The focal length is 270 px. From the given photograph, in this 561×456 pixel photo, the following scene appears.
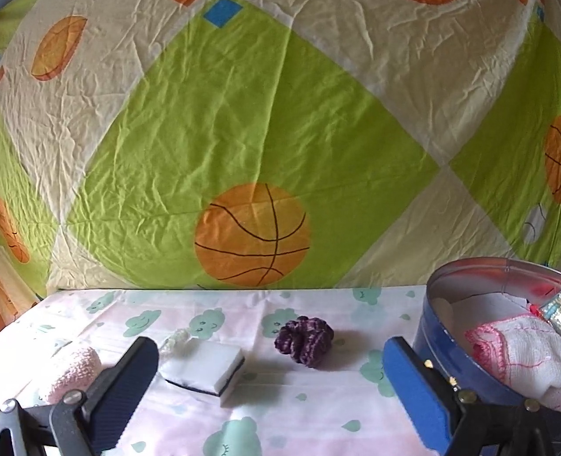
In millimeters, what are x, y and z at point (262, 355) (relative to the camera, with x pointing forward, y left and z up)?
(248, 18, -127)

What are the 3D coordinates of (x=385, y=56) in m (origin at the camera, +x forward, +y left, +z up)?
(0.253, -0.122, 0.204)

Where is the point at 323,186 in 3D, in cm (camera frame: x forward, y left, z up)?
(30.6, -4.9, 4.8)

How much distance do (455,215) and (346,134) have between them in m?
0.197

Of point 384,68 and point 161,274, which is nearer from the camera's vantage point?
point 384,68

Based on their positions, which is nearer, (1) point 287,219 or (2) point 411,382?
(2) point 411,382

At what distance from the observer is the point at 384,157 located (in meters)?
0.293

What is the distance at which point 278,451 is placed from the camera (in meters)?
0.139

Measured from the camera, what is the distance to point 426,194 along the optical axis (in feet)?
1.032

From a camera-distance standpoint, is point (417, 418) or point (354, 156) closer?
point (417, 418)

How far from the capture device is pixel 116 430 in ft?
0.186

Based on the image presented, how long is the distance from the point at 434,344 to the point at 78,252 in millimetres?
499

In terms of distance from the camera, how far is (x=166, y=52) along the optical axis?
0.867ft

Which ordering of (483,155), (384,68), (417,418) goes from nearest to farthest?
(417,418) → (384,68) → (483,155)

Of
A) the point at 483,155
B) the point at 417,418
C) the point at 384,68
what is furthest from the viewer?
the point at 483,155

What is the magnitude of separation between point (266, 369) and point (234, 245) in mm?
162

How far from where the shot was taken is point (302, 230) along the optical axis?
1.088ft

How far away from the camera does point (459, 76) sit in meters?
0.251

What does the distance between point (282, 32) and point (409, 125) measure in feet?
0.593

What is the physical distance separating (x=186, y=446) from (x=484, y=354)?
0.763 ft

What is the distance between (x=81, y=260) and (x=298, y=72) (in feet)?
1.429

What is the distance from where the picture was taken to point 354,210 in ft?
1.052

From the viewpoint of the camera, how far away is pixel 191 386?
184mm
